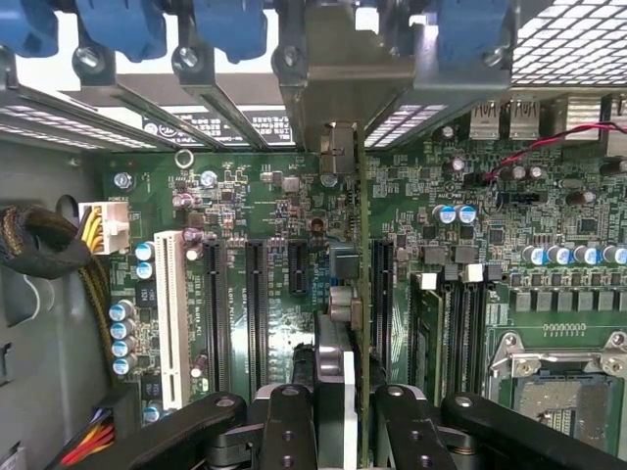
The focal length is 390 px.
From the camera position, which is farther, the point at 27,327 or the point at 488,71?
the point at 27,327

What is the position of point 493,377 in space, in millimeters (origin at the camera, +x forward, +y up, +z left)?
(196, -71, -93)

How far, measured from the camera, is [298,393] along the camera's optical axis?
4.07 inches

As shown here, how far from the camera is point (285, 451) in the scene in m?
0.075

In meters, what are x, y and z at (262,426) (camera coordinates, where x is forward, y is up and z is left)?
(0.094, -0.046, 0.012)

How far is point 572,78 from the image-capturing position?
139 millimetres

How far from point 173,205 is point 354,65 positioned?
0.407 ft

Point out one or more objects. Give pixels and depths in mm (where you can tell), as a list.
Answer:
- empty processor socket [564,392]: 197 mm
- gpu [339,322]

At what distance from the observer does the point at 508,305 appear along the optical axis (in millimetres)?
194

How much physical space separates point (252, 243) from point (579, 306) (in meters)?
0.163

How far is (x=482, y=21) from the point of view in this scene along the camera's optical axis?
0.214 ft

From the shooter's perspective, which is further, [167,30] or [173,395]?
[173,395]

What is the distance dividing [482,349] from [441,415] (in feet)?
0.356

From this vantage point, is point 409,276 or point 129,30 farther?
point 409,276

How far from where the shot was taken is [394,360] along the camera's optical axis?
19.6 cm

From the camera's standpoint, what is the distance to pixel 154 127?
5.10 inches

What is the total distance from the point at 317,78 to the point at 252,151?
4.25 inches

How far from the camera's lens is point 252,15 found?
66 millimetres
